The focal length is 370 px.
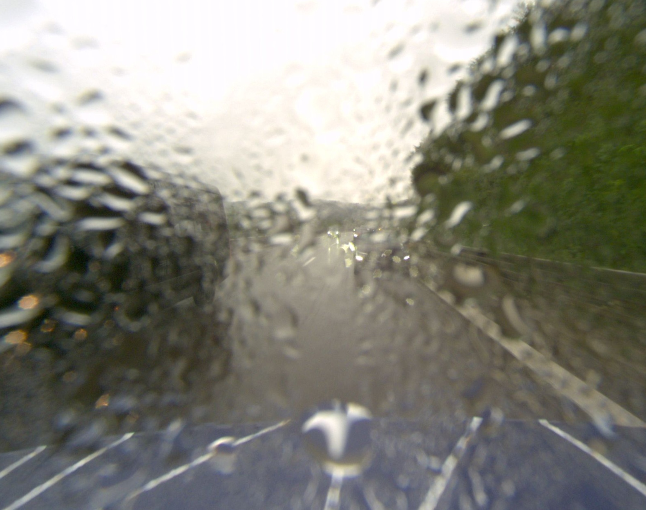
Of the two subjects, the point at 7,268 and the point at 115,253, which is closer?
the point at 7,268

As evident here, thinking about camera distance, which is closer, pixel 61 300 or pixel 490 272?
pixel 61 300

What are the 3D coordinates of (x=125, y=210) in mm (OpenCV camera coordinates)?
(-2654, -618, 5292)

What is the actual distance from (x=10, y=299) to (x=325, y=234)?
209ft

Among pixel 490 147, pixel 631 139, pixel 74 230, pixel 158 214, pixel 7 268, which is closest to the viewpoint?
pixel 7 268

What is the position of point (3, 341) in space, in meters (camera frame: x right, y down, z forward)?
(-2.68, 0.72, 3.45)

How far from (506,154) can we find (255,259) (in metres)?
13.5

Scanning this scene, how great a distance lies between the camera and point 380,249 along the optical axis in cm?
1250

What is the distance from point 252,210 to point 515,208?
3812 cm

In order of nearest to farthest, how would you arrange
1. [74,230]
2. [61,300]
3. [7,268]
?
[7,268]
[61,300]
[74,230]

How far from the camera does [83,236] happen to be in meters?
4.76

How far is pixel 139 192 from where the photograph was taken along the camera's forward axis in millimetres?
5764

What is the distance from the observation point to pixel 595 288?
4.79 meters

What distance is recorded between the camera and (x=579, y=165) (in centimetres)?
993

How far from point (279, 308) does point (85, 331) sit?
3.94m

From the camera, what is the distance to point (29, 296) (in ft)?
12.1

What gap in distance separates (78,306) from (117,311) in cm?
57

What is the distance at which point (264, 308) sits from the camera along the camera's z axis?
8.08 m

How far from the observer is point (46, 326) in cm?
388

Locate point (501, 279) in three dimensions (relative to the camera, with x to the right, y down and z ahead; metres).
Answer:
(3.94, 0.51, 7.85)

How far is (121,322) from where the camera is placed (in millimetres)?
5001

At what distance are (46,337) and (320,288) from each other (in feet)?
22.8

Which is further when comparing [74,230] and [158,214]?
[158,214]
